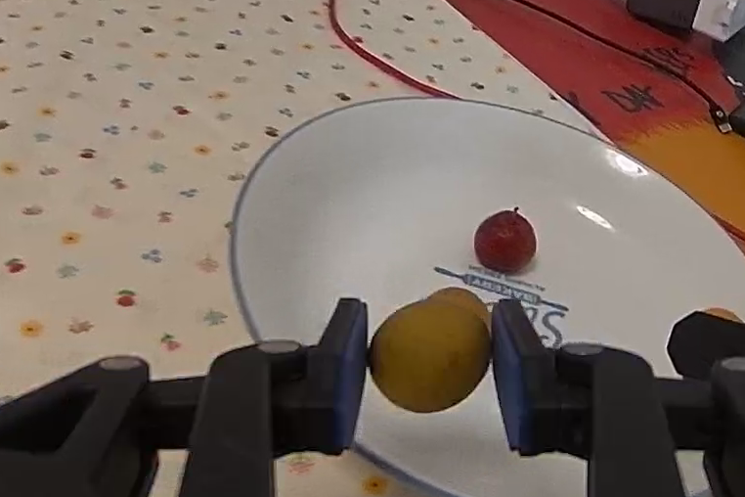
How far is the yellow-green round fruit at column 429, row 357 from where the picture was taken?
Approximately 13.4 centimeters.
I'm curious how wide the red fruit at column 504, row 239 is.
Approximately 2.5 centimeters.
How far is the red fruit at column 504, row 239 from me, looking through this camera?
Approximately 28.4 centimeters.
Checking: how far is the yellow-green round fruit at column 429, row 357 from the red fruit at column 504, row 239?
Approximately 15.3 centimeters.
